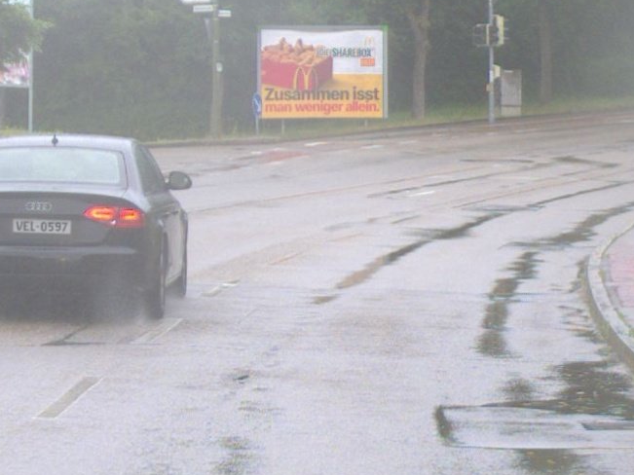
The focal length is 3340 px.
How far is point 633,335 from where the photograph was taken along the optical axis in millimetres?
24239

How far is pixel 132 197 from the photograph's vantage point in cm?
2425

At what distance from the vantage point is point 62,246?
79.6ft

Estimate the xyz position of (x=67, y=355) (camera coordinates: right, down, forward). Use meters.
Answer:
(-1.56, 0.73, 20.81)

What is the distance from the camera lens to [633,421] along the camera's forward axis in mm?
17172

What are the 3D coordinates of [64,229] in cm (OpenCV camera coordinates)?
(-183, -6, 2421)

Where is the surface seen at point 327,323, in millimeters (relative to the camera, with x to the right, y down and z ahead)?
(81, 638, 24863)

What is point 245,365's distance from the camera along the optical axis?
67.4 ft

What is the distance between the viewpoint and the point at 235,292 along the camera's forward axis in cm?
2843

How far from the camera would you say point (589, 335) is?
2414 centimetres

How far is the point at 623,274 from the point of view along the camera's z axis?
31.1 metres

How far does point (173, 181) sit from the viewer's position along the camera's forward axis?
80.8 feet
